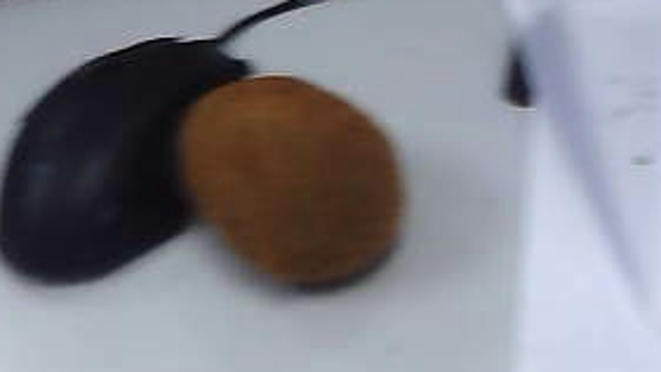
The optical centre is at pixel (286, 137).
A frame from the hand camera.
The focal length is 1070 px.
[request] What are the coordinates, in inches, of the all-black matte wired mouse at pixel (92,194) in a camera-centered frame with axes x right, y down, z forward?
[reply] (-2.4, 0.7, 13.0)
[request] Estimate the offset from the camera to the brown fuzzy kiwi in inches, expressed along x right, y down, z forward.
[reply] (0.0, 0.4, 11.5)
